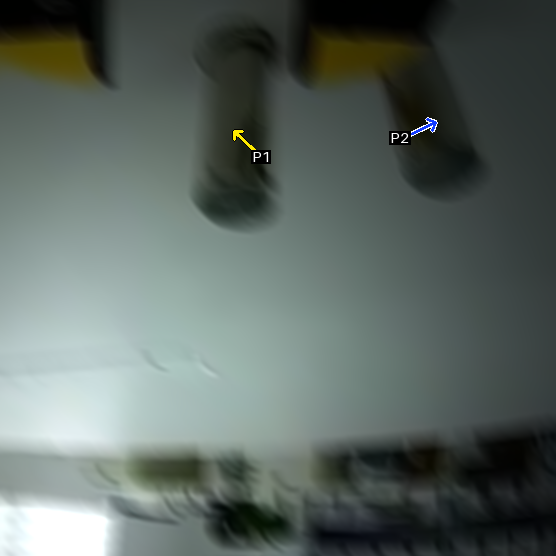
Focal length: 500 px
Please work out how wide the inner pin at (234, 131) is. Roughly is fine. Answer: 18 mm.
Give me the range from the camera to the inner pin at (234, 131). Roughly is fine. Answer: 124 mm.
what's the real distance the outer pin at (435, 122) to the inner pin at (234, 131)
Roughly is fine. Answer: 51 mm.
